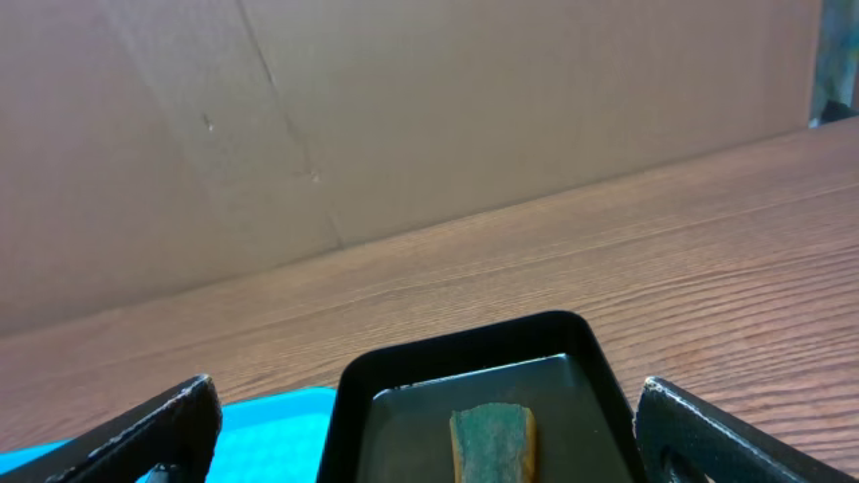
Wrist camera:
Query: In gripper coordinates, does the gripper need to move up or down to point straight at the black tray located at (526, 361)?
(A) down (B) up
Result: A
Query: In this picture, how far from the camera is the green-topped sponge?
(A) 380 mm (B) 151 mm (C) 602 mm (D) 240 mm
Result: B
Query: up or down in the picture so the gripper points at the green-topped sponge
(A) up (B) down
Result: B
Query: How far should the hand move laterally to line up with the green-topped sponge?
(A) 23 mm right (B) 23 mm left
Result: A
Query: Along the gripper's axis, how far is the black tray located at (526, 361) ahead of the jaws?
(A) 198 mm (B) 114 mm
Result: A
